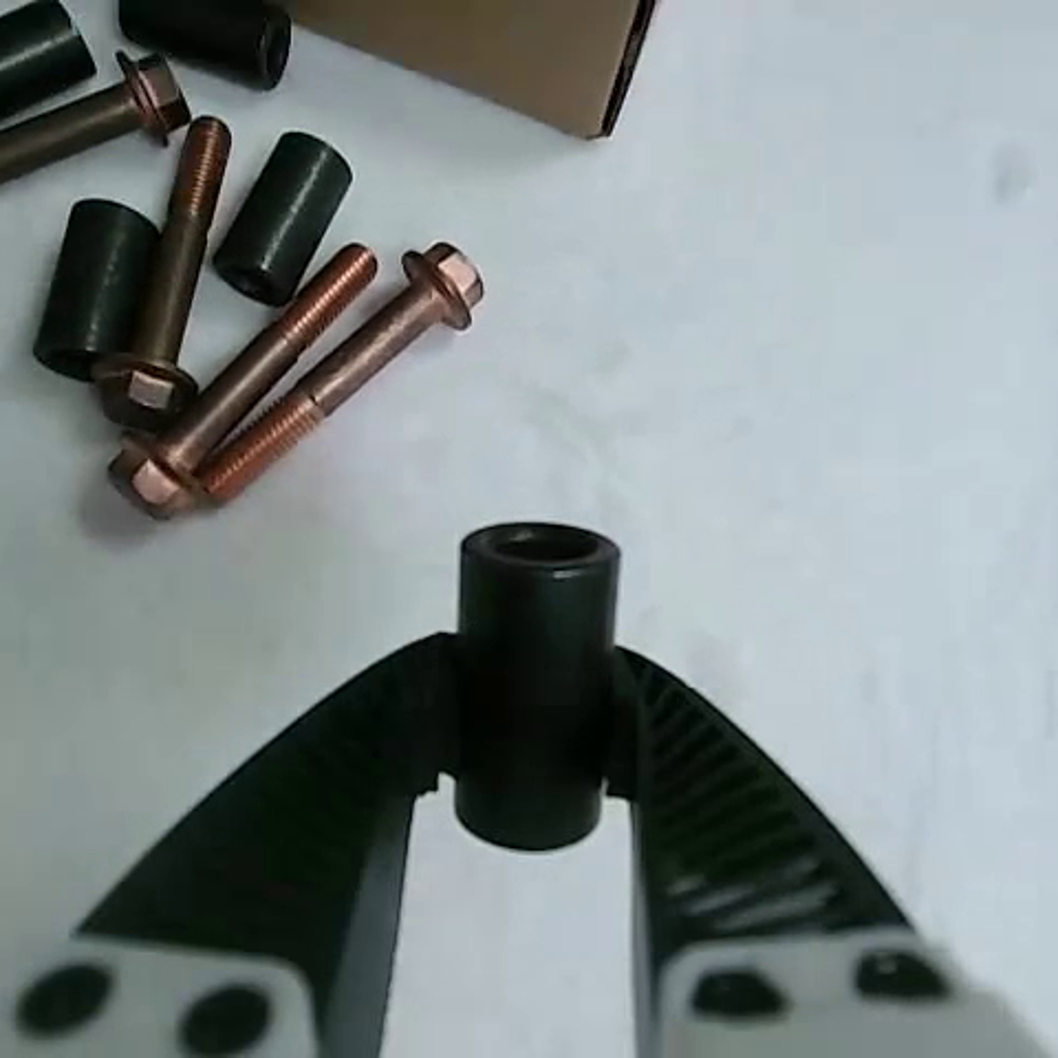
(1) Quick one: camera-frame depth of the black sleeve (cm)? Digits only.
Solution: 12.4
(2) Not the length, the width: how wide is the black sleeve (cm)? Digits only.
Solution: 2.0
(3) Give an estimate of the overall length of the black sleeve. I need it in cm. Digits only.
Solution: 4.4
